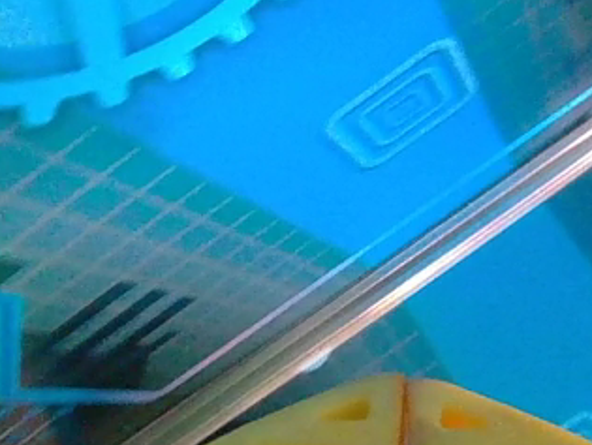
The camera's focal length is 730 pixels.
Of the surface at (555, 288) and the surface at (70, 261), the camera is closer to the surface at (70, 261).
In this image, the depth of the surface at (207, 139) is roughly 46 centimetres.
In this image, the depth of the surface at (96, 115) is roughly 39 centimetres.
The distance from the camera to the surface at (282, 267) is 68 centimetres.
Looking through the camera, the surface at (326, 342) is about 82 centimetres away.
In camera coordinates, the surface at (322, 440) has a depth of 8 centimetres.
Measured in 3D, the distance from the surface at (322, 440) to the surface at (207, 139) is 39 centimetres.
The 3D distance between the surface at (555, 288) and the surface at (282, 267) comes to 29 centimetres.
